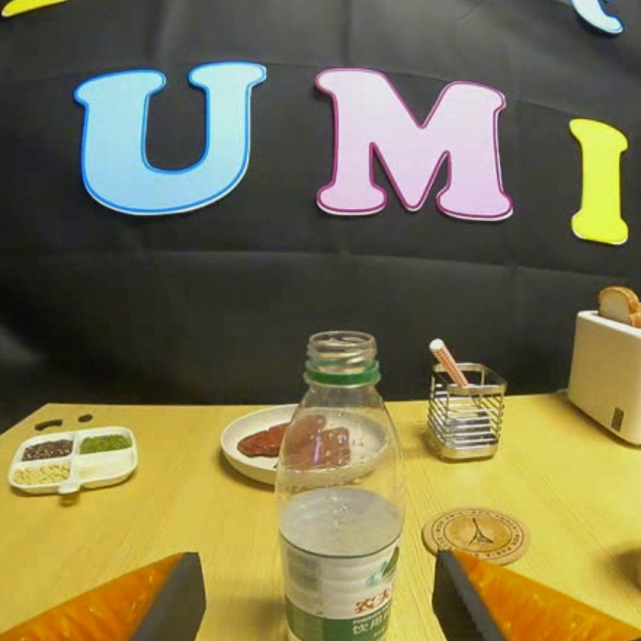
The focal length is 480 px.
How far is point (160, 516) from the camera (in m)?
0.394
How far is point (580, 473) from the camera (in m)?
0.471
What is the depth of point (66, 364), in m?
0.704
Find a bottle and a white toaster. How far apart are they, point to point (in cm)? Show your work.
Bottle: at (339, 454), depth: about 18.7 cm
White toaster: at (637, 367), depth: about 51.9 cm
Offset across the image: about 38.8 cm
Depth offset = 51.9 - 18.7 = 33.2 cm
Straight-line distance = sqrt(offset across the image^2 + depth offset^2) = sqrt(38.8^2 + 33.2^2) = 51.1 cm
